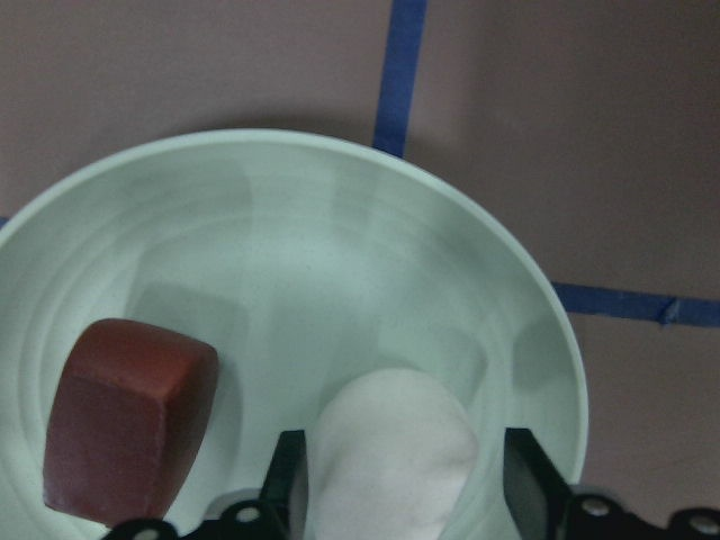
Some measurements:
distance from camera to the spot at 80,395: 0.132 metres
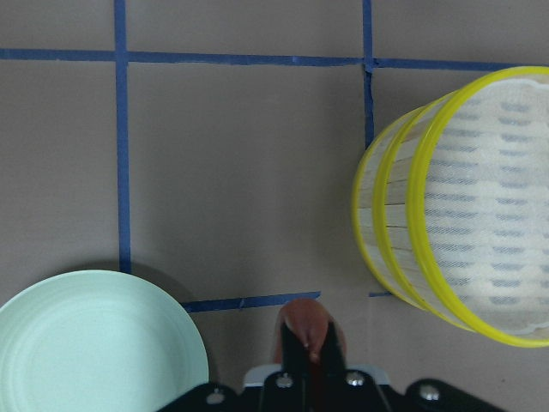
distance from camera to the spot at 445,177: 0.332 metres
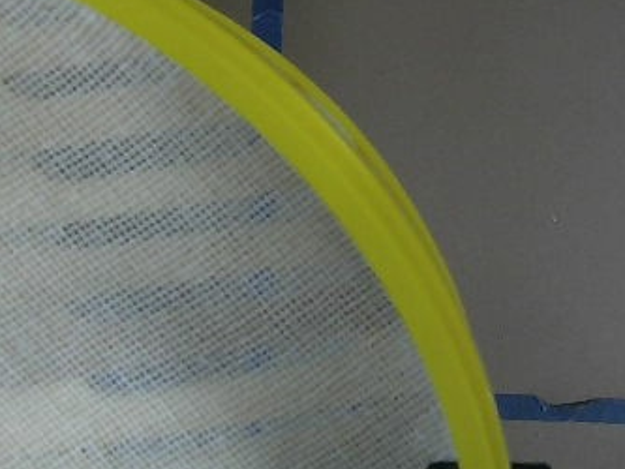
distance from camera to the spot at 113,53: 0.146 metres
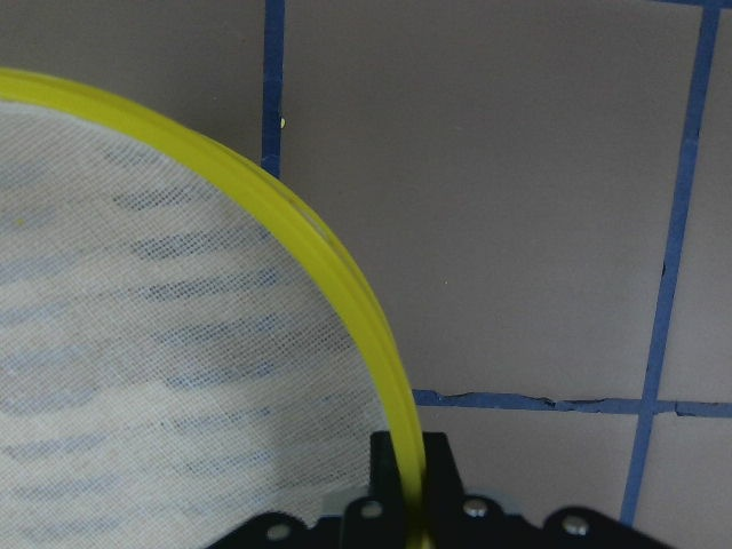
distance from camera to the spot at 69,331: 0.153 metres
